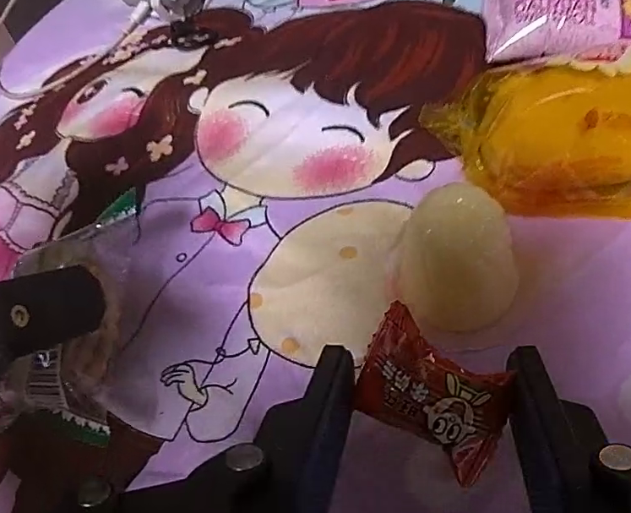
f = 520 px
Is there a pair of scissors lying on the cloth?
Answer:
No, there are no scissors.
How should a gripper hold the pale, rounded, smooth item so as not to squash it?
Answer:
Gently, with light pressure on its sides.
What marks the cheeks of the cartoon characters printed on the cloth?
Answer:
Their cheeks have round, rosy pink blush patches.
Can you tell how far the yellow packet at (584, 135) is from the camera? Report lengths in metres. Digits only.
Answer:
0.135
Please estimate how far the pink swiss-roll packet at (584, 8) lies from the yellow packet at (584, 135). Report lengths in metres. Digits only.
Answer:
0.082
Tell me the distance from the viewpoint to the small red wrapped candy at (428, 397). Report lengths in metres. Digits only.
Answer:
0.108
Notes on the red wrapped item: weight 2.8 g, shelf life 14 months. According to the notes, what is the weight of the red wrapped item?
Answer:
2.8 g
